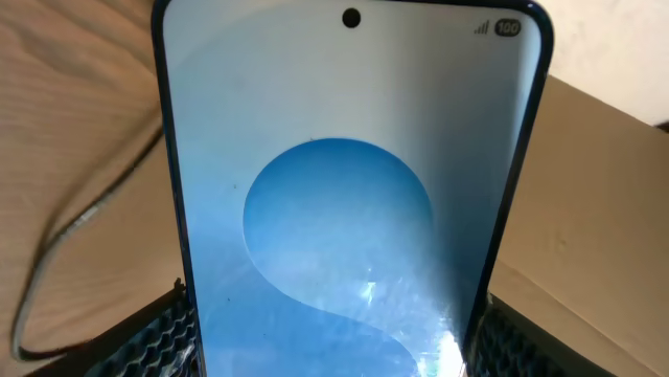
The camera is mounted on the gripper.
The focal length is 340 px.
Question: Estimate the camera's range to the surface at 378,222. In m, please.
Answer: 0.078 meters

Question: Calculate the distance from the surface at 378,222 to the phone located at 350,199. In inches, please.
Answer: 0.3 inches

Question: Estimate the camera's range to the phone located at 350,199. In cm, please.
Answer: 7.7 centimeters

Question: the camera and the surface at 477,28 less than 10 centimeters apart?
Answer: yes

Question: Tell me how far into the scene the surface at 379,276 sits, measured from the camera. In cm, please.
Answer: 8.3 centimeters

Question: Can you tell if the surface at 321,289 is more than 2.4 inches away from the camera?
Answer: yes

